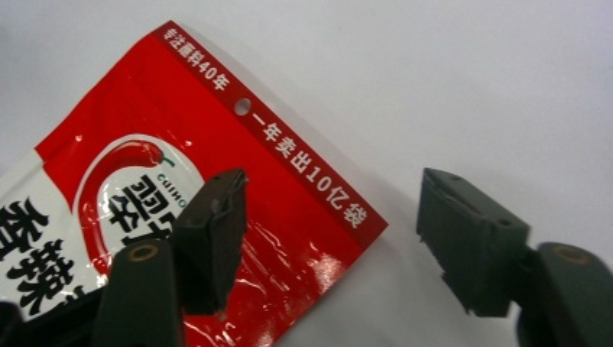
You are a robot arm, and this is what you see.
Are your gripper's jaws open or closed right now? Your gripper's jaws are open, with a clear gap between them.
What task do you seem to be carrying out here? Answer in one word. Grasping
How far is the point at (233,126) from me, looking through this camera? I need it in inches. Approx. 5.5 inches.
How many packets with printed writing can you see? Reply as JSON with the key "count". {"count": 1}
Between the point at (194,285) and the pouch located at (145,180), which is at greater depth? The pouch located at (145,180).
